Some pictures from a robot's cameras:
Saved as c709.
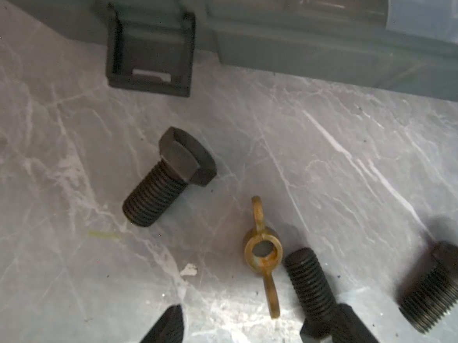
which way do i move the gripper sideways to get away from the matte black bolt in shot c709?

left

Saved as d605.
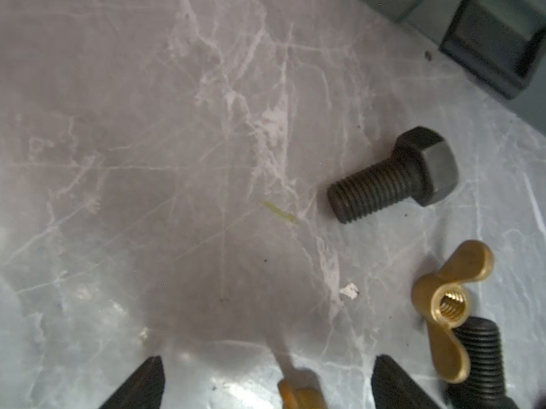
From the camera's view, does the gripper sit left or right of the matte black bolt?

left

